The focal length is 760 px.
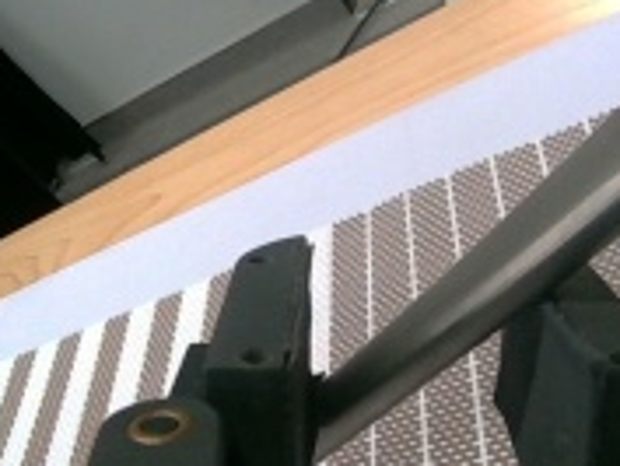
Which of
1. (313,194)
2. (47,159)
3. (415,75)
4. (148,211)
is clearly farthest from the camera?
(47,159)

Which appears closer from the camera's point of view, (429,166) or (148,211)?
(429,166)

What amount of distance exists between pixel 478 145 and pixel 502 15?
0.088m

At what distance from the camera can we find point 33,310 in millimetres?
304

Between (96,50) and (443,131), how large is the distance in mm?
1763

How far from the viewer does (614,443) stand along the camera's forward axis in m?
0.073

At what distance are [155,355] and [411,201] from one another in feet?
0.306

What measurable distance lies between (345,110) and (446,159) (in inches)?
3.51

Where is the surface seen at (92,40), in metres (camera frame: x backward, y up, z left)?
(-1.835, 0.453, 0.509)

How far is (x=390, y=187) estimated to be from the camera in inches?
8.91

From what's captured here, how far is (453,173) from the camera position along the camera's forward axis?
0.707 ft

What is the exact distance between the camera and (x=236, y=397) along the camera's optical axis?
0.257 ft

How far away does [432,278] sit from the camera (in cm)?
19.5

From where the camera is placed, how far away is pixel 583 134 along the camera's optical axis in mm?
196

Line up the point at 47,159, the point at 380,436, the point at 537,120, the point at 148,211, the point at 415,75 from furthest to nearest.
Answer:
the point at 47,159, the point at 148,211, the point at 415,75, the point at 537,120, the point at 380,436

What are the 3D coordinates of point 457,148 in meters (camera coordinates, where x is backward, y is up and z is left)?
(-0.221, 0.024, -0.043)

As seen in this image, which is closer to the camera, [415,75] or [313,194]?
[313,194]

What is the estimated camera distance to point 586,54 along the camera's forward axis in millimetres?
215

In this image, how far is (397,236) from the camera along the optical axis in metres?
0.212

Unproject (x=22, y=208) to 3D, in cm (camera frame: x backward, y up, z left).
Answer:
(-152.6, 4.7, 56.3)

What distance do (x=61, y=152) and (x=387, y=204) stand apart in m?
1.868

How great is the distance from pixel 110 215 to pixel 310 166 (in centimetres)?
13.8
